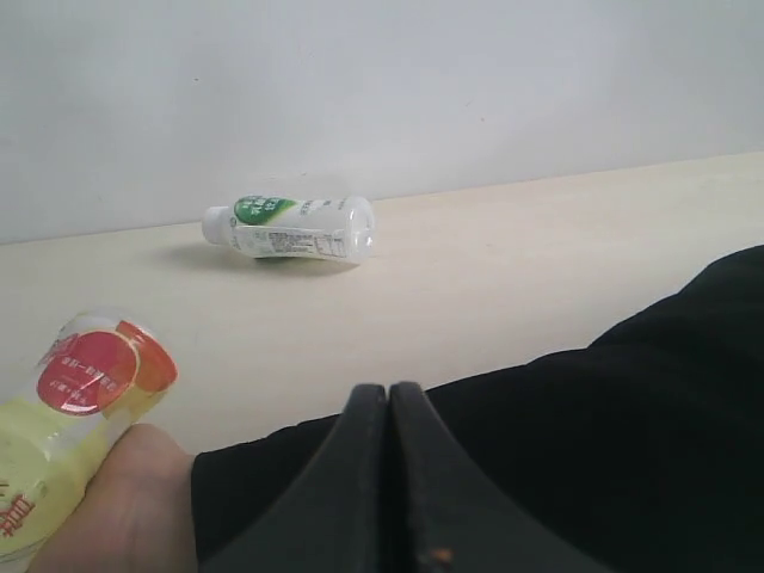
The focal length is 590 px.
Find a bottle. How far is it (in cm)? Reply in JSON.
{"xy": [332, 229], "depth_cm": 54.4}
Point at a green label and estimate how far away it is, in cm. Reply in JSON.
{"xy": [256, 209], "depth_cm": 58.4}
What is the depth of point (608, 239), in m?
0.552
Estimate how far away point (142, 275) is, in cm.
61.4
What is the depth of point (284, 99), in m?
0.632
